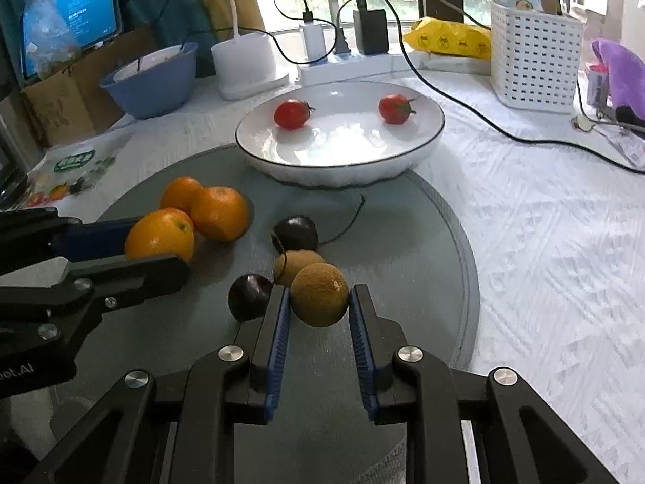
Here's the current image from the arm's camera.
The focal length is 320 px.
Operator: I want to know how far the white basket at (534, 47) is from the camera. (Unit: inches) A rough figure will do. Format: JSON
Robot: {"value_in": 9}
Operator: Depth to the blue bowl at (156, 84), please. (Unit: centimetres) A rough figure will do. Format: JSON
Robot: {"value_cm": 37}
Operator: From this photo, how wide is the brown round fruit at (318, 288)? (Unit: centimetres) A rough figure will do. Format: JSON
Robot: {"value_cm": 2}
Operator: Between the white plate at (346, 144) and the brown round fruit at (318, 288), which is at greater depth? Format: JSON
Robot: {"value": "white plate"}
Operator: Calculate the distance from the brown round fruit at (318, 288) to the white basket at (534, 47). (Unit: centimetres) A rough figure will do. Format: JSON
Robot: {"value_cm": 32}
